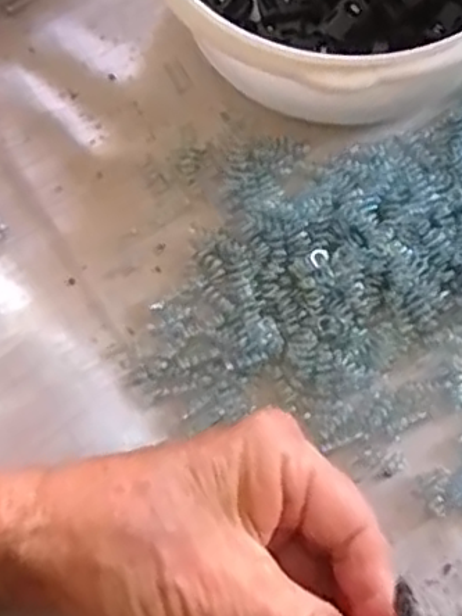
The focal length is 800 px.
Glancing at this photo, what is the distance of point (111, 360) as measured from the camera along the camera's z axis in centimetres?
32.4

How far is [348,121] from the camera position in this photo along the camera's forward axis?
32.7cm

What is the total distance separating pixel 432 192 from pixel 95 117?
0.480ft

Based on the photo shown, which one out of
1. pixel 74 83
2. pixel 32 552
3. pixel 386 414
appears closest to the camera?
pixel 32 552

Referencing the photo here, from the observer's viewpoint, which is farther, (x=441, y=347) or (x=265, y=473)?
(x=441, y=347)

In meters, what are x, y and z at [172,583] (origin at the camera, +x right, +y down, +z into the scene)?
(-0.015, 0.074, 0.243)

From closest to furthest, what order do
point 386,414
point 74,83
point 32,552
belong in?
point 32,552
point 386,414
point 74,83

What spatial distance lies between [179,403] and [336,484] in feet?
0.256

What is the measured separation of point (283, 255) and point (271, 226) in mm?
13

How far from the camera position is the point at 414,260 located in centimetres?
30.5

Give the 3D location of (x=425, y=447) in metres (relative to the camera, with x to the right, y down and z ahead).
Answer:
(0.073, 0.051, 0.307)

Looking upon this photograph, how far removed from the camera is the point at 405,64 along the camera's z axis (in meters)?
0.256

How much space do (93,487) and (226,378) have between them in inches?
2.94

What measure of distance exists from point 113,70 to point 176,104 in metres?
0.035

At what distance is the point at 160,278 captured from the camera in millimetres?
329

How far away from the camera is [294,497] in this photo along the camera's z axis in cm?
26.1

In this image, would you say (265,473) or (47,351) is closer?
(265,473)

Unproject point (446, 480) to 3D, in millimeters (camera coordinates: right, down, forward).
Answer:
(79, 62, 301)

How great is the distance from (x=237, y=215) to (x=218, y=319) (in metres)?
0.042

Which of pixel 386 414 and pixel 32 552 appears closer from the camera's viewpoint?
pixel 32 552

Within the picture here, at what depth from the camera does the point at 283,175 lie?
0.324 m

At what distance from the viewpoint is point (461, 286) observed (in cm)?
30.5

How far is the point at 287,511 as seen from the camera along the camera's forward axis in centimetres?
26.3
